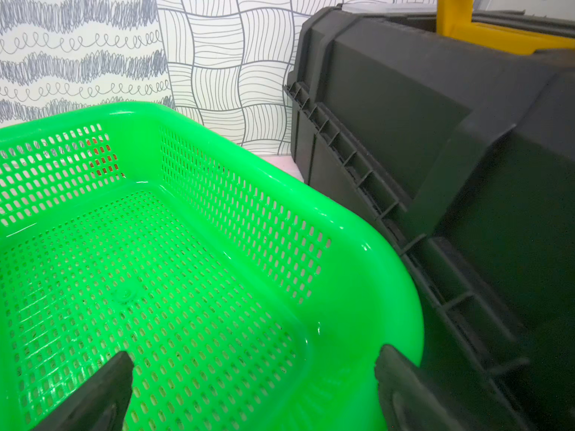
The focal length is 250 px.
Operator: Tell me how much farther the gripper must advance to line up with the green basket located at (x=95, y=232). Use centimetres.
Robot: 18.7 cm
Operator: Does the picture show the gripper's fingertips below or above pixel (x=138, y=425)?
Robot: Above
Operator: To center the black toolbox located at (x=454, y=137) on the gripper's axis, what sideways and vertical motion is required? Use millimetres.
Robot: Right: 90 mm, then up: 68 mm
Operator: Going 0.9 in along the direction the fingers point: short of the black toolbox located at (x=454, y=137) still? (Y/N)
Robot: Y
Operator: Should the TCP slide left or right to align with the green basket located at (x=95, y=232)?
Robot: Left
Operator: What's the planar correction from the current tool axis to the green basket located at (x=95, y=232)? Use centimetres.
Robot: Left: 18.0 cm, then down: 5.3 cm
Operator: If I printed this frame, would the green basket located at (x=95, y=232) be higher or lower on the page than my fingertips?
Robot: Higher
